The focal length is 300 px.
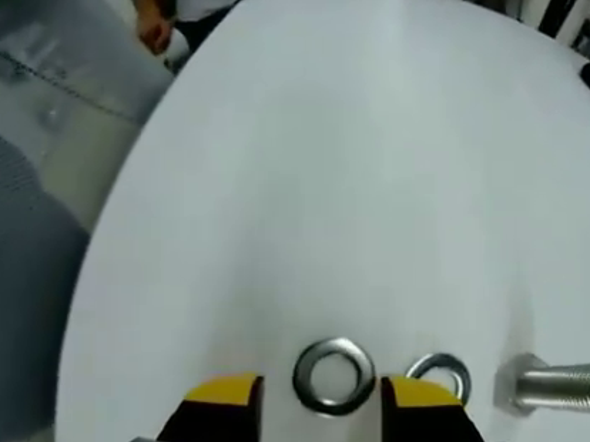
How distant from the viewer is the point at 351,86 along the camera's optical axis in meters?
0.194

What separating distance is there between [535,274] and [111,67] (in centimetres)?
31.7

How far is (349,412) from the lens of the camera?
0.112 metres

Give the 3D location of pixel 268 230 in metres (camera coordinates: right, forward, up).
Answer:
(-0.013, 0.152, -0.005)

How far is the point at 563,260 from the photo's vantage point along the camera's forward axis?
0.129m

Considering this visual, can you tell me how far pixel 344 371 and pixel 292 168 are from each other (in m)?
0.108

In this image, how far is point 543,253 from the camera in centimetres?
13.3

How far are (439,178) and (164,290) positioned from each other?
0.532 feet

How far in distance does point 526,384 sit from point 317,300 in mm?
108

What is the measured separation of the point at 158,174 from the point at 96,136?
0.117 metres

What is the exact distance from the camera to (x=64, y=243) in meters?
0.280

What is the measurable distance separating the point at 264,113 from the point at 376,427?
189 mm

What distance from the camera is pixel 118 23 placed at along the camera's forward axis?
16.8 centimetres

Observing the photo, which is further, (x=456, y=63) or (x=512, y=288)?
(x=456, y=63)

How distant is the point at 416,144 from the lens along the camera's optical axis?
16.9 cm

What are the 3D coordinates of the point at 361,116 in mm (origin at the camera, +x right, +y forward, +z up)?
(41, 181, 67)

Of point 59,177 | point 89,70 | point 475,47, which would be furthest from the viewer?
point 59,177

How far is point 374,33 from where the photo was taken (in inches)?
8.91

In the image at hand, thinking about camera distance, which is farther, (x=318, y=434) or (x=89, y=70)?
(x=89, y=70)

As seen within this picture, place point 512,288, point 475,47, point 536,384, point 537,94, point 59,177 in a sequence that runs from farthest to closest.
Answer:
1. point 59,177
2. point 475,47
3. point 537,94
4. point 512,288
5. point 536,384

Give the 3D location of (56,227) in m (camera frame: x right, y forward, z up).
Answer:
(-0.276, 0.269, -0.001)

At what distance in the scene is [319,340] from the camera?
5.02 inches

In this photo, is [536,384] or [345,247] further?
[345,247]
